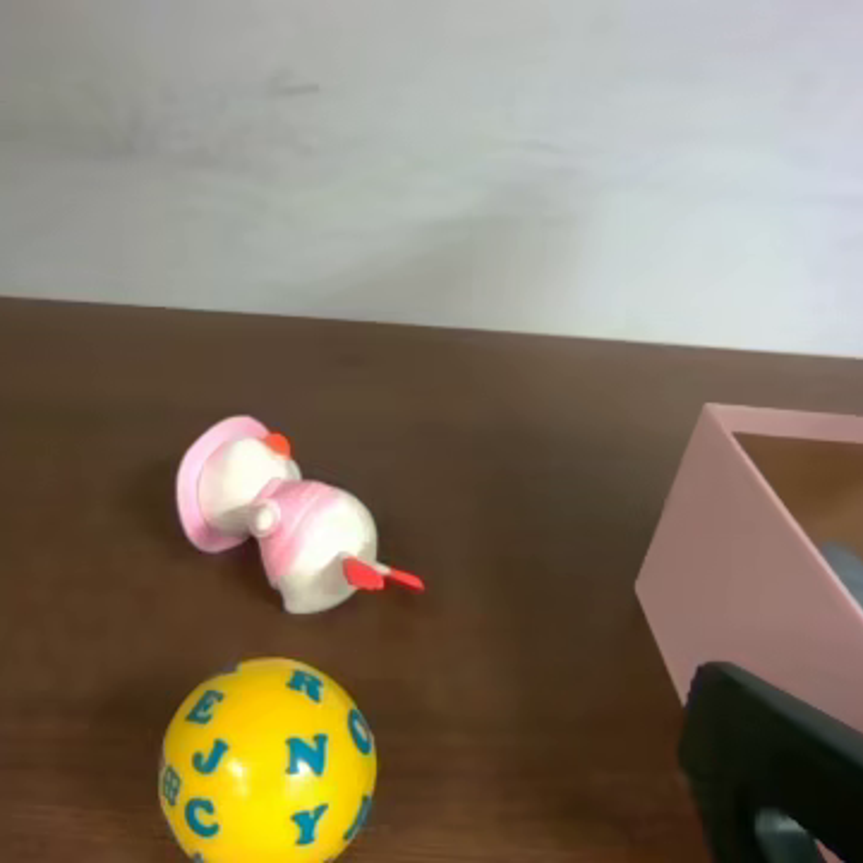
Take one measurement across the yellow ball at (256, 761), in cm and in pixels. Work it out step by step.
True size ≈ 6.5 cm
Endpoints: (161, 761), (375, 761)
Size in the image = 375 − 161 = 214 px
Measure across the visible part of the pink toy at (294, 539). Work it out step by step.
True size ≈ 10.0 cm
Endpoints: (189, 448), (353, 589)
Size in the image = √((353 − 189)² + (589 − 448)²) = 216 px
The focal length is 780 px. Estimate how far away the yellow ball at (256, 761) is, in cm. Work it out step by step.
Distance = focal length × true size / size in the image = 780 × 6.5 / 214 = 23.7 cm
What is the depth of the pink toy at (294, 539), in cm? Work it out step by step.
Distance = focal length × true size / size in the image = 780 × 10.0 / 216 = 36.1 cm
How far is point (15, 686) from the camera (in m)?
0.299
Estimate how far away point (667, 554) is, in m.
0.346
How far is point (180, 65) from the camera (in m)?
0.532
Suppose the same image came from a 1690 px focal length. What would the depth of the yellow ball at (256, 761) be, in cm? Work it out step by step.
Distance = focal length × true size / size in the image = 1690 × 6.5 / 214 = 51.3 cm
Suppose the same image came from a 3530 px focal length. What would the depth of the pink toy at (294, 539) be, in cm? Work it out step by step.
Distance = focal length × true size / size in the image = 3530 × 10.0 / 216 = 163.4 cm
